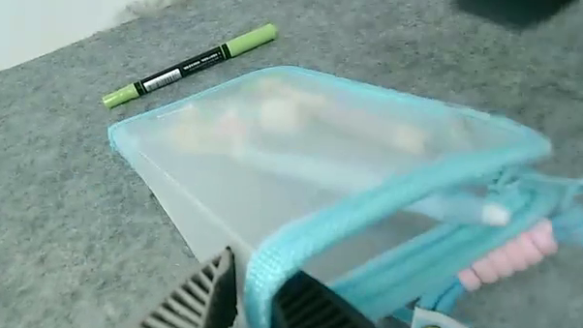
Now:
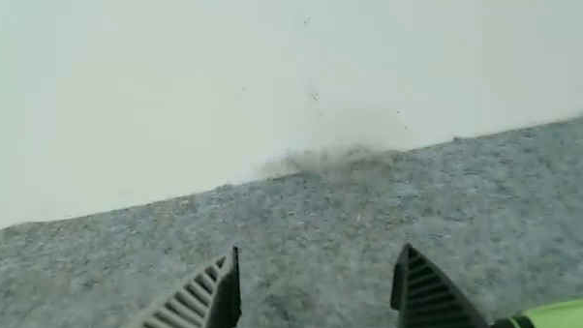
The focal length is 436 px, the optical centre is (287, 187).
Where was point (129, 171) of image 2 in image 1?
[40, 33]
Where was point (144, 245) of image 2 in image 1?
[61, 61]
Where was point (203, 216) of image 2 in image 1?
[88, 43]
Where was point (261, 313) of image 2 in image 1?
[123, 67]
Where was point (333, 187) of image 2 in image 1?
[153, 17]
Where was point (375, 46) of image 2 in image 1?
out of view
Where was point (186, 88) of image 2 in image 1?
out of view
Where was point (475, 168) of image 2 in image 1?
out of view
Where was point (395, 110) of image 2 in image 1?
out of view
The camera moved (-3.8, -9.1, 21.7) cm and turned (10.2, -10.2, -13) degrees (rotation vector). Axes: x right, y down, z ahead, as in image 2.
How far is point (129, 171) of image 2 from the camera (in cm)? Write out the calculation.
In image 1: (40, 33)
Lens distortion: small
Without the rotation = (40, 33) rotated by (-10.2, 10.2, 13) degrees = (170, 87)
Disparity in y = 87 - 171 = -84 px
Pixels from centre = 87 - 187 = -100 px
Depth = (focal length · move down - pixels from centre · move ahead) / disparity = (436 · (-9.1) - (-100) · 21.7) / (-84) = (-3967.6 - (-2170)) / (-84) = -1797.6 / (-84) = 21.4 cm
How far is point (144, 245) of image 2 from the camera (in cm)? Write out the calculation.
In image 1: (61, 61)
Lens distortion: small
Without the rotation = (61, 61) rotated by (-10.2, 10.2, 13) degrees = (180, 113)
Disparity in y = 113 - 245 = -132 px
Pixels from centre = 113 - 187 = -74 px
Depth = (focal length · move down - pixels from centre · move ahead) / disparity = (436 · (-9.1) - (-74) · 21.7) / (-132) = (-3967.6 - (-1605.8)) / (-132) = -2361.8 / (-132) = 17.9 cm
